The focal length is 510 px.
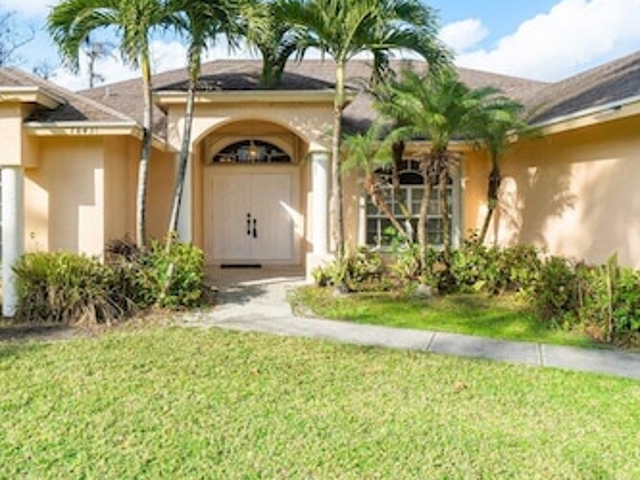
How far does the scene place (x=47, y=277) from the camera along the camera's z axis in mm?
8501

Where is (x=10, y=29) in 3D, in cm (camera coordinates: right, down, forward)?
(-2075, -1406, 3034)

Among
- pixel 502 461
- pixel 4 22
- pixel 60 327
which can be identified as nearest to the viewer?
pixel 502 461

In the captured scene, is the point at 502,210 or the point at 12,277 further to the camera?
the point at 502,210

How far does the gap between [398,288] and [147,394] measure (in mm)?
6855

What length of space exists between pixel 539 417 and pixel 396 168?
248 inches

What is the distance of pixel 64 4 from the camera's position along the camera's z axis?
8126 mm

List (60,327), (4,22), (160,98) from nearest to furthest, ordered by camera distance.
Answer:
(60,327) < (160,98) < (4,22)

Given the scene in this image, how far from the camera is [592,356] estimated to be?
7.76m

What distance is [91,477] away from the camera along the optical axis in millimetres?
4083

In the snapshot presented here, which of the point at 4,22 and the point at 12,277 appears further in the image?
the point at 4,22

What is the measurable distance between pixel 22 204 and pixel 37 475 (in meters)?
6.31

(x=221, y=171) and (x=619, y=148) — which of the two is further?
(x=221, y=171)

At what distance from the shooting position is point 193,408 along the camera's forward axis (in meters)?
5.38

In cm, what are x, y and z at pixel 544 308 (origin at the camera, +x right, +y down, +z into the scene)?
(375, 108, 947)

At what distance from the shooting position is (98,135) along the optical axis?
9114 mm

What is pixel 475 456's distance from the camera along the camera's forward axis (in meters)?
4.78

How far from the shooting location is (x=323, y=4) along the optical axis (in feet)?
30.1

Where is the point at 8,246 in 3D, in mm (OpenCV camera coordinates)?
(-5718, 114, 8755)

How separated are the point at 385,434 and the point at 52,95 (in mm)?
8299

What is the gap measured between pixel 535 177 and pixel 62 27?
10.6 m

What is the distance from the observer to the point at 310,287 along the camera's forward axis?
1161 cm

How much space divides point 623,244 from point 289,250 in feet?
26.7
